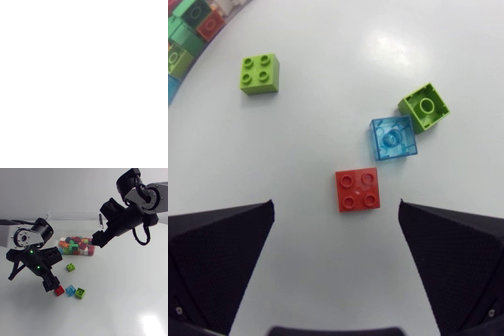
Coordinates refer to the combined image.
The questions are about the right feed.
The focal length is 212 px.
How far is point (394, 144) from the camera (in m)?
0.158
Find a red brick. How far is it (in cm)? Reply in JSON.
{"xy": [359, 189], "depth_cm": 15.7}
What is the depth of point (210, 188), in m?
0.178
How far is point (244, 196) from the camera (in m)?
0.177
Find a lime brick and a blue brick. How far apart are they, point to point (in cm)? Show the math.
Lime brick: at (261, 73), depth ≈ 16.5 cm
Blue brick: at (393, 139), depth ≈ 16.1 cm
Offset in the image plane ≈ 12.3 cm
Depth offset = 16.5 - 16.1 = 0.4 cm
Straight-line distance = √(offset in the image plane² + depth offset²) = √(12.3² + 0.4²) = 12.3 cm
